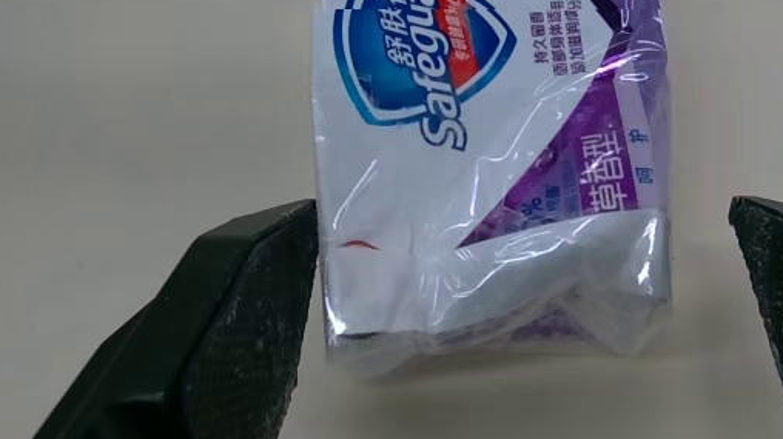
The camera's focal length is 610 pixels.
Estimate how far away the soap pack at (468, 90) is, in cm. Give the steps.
Real span ≈ 5.8 cm
Edge pixels: (313, 92), (668, 89)
Span in pixels = √((668 - 313)² + (92 - 89)²) = 355 px
Depth = focal length × real span / span in pixels = 610 × 5.8 / 355 = 10.0 cm
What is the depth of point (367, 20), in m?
0.101
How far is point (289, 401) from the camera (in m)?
0.087
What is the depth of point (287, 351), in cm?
8.5
